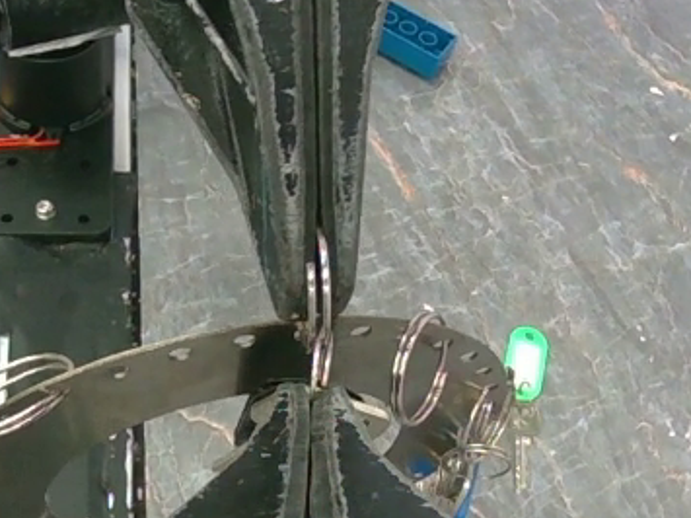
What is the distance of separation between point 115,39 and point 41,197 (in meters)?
0.143

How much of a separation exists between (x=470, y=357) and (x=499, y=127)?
16.92 inches

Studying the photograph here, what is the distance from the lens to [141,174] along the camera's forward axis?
0.495 m

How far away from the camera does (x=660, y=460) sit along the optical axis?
45.4 cm

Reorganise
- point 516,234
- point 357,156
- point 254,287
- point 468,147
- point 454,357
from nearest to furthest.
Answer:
point 357,156 < point 454,357 < point 254,287 < point 516,234 < point 468,147

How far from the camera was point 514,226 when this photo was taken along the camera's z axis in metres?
0.532

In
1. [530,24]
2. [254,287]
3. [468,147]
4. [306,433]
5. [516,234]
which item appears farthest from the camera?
[530,24]

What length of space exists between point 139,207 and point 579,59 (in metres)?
0.355

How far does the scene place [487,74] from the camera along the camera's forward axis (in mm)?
612

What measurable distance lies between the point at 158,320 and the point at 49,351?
0.058m

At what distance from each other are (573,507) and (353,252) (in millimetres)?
330

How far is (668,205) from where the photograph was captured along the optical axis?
0.571 meters

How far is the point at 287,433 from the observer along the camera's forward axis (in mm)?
114

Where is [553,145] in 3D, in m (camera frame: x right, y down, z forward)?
(0.142, -0.077, 0.583)

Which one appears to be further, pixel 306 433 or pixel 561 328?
pixel 561 328

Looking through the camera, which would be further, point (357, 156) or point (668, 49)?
point (668, 49)

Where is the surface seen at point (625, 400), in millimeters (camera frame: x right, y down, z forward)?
(157, 79, 472)

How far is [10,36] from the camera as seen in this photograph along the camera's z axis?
0.397m

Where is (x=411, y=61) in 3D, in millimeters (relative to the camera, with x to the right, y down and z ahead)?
(45, -135, 590)

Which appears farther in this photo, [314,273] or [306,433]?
[314,273]

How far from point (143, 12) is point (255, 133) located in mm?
43

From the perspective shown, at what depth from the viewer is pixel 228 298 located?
1.500 ft

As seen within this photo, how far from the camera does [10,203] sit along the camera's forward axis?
453mm
